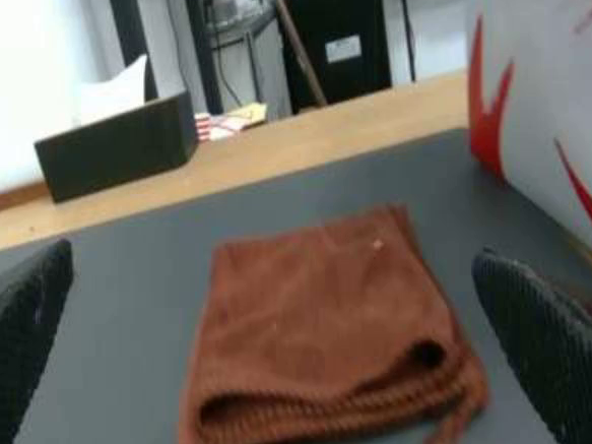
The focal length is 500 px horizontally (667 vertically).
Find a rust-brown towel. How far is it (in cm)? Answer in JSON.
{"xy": [330, 337], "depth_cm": 25.2}
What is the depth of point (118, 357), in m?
0.326
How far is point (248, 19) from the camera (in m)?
1.997
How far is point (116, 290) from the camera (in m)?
0.419
